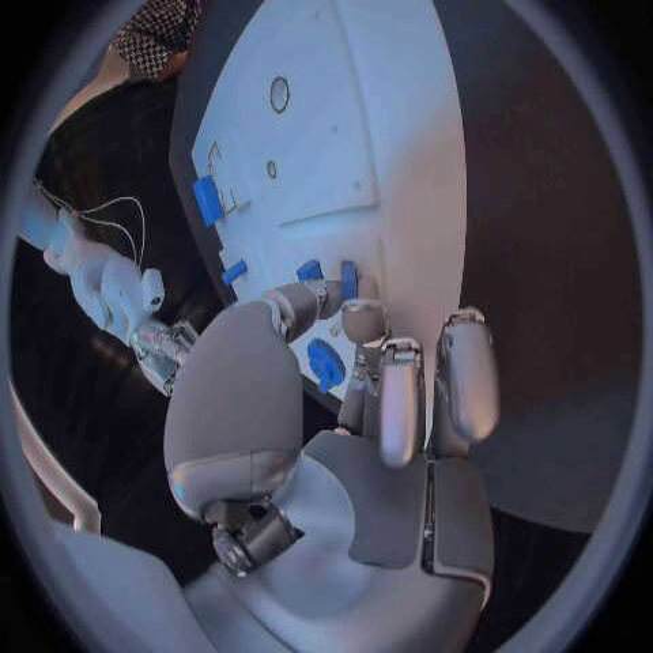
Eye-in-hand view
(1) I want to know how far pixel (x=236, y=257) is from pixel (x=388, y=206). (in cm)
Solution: 26 centimetres
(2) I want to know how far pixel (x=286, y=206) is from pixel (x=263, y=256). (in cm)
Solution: 9 centimetres
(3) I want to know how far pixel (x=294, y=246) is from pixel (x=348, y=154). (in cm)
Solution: 9 centimetres
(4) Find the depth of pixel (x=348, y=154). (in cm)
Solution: 9 centimetres
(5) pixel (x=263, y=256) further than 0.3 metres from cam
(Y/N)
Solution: N
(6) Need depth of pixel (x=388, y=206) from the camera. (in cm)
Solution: 10 centimetres
